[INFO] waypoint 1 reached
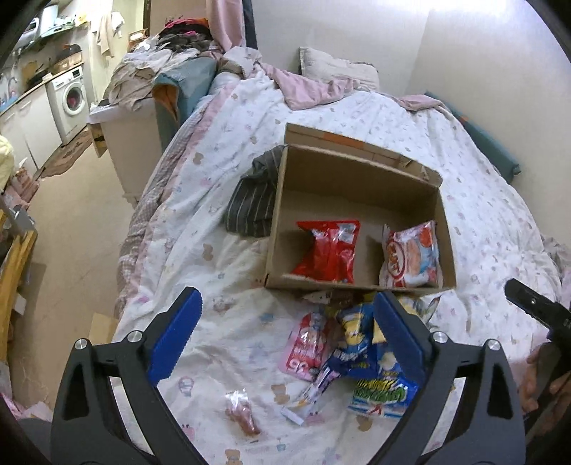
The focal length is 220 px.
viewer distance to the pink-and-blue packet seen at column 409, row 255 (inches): 12.2
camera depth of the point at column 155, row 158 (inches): 26.7
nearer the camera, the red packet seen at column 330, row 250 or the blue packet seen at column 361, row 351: blue packet
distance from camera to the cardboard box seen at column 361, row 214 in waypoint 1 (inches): 15.3
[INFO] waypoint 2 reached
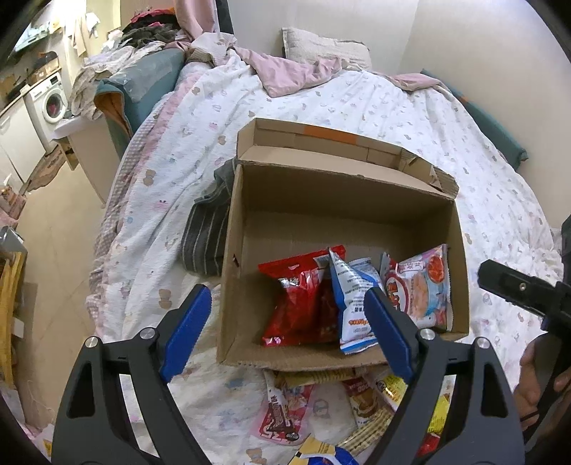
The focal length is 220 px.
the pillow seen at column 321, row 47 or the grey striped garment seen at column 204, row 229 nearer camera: grey striped garment
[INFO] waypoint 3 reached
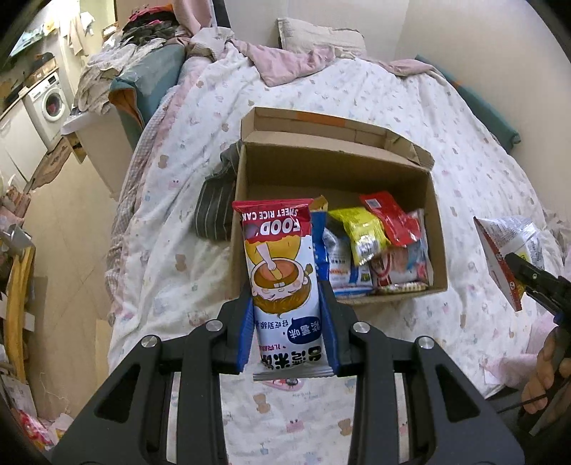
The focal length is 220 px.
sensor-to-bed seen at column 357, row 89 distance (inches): 25.0
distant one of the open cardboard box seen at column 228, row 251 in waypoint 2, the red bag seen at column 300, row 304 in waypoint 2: red bag
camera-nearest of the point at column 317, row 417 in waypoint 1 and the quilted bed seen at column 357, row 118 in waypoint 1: point at column 317, row 417 in waypoint 1
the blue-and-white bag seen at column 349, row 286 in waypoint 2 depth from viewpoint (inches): 8.1
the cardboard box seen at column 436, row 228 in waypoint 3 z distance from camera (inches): 10.5
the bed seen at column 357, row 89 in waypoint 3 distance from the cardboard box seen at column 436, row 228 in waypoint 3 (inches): 24.2
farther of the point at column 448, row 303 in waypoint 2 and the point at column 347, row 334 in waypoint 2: point at column 448, row 303 in waypoint 2
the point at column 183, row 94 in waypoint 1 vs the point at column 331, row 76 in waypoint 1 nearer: point at column 183, row 94 in waypoint 1
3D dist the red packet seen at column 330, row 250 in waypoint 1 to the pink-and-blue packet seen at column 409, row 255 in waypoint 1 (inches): 5.3
